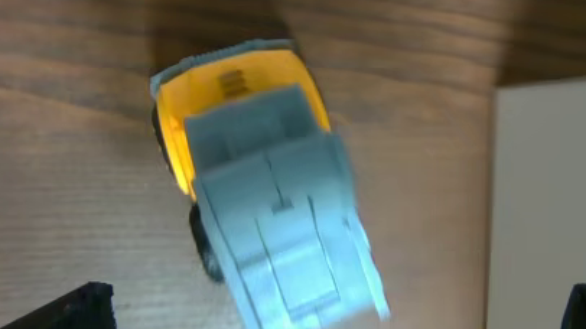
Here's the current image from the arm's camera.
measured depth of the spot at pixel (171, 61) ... 20 centimeters.
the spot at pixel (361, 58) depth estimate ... 22 centimeters.
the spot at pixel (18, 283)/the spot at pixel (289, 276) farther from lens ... The spot at pixel (18, 283).
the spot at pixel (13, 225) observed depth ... 20 centimeters.
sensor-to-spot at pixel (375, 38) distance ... 22 centimeters.
